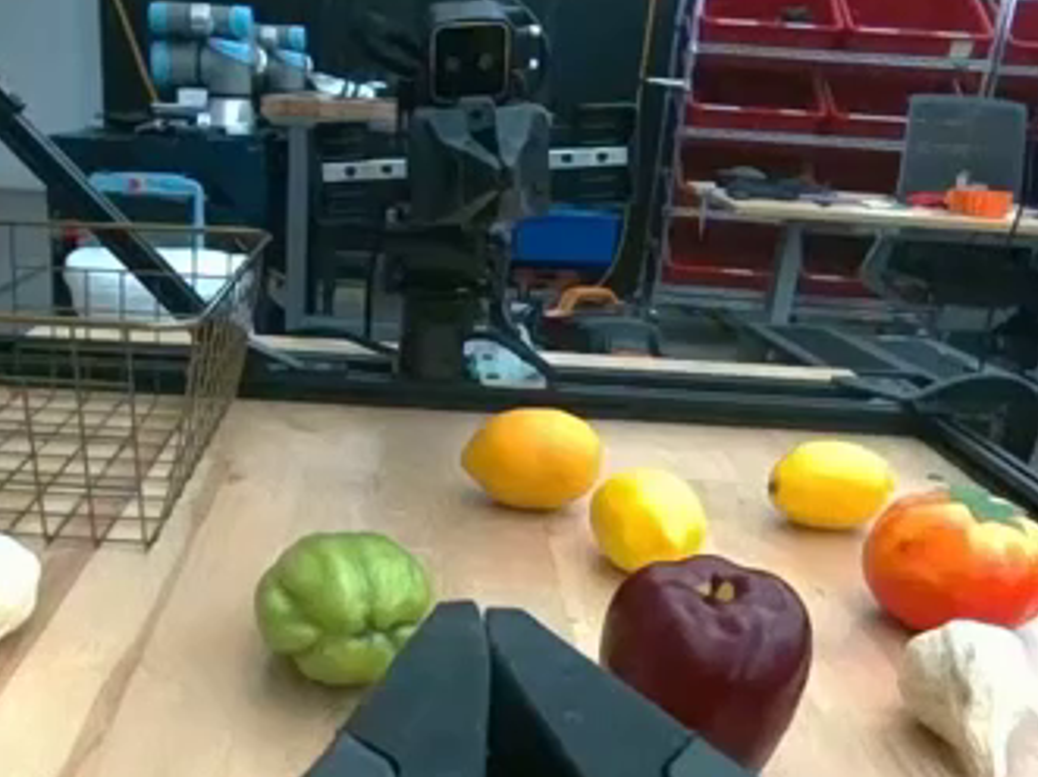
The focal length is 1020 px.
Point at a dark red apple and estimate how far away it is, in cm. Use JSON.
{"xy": [710, 621], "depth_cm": 33.1}
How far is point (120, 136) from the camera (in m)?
2.485
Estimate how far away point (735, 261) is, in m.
3.788
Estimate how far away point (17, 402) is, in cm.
73.4
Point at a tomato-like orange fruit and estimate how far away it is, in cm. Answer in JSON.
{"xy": [961, 559], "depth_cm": 45.1}
